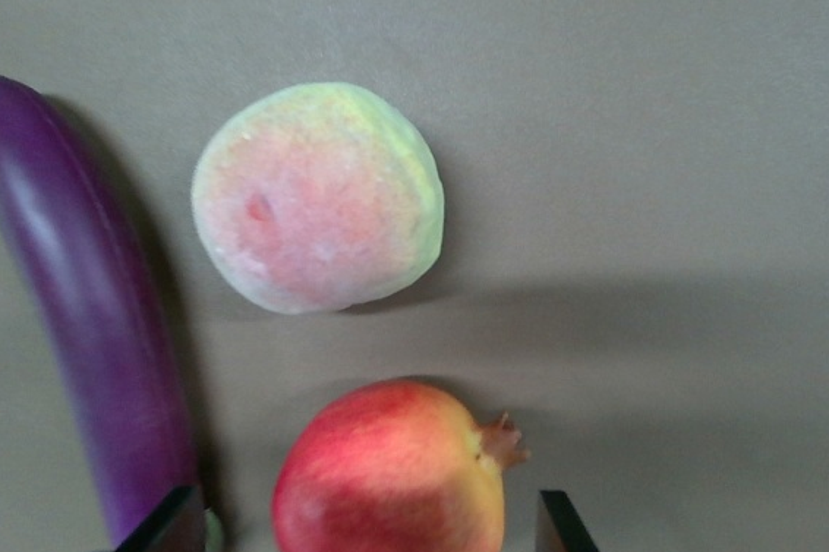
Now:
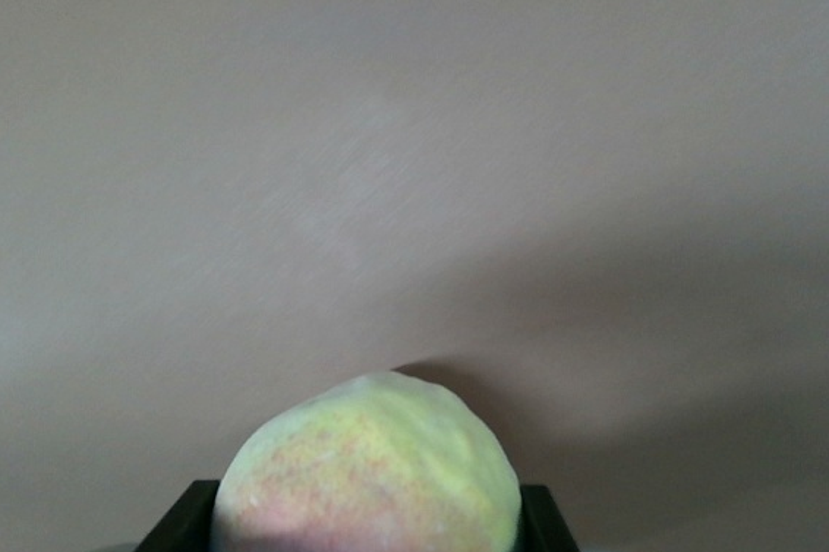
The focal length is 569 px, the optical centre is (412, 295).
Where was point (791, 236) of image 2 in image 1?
[684, 82]
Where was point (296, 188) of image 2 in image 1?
out of view
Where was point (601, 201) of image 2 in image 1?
[559, 13]
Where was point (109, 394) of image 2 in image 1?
[94, 67]
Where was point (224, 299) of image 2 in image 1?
[228, 8]
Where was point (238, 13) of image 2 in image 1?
out of view
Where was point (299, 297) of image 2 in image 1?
[295, 24]
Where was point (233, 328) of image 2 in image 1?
[229, 36]
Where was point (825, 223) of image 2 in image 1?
[709, 78]
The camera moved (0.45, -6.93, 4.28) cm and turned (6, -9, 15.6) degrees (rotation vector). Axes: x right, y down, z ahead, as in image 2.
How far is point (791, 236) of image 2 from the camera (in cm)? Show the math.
In image 1: (684, 82)
Lens distortion: small
Corrected for the turn = (684, 82) rotated by (-6, 9, -15.6) degrees = (723, 53)
Shift in y = 53 − 236 = -183 px
Pixels from centre = 53 − 295 = -242 px
Depth = (focal length × move down − pixels from centre × move ahead) ÷ shift = (569 × (-6.93) − (-242) × 4.28) ÷ (-183) = (-3943.17 − (-1035.76)) ÷ (-183) = -2907.41 ÷ (-183) = 15.9 cm
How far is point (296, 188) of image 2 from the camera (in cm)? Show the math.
In image 1: out of view, so can't triangulate
Depth ≈ 18.2 cm
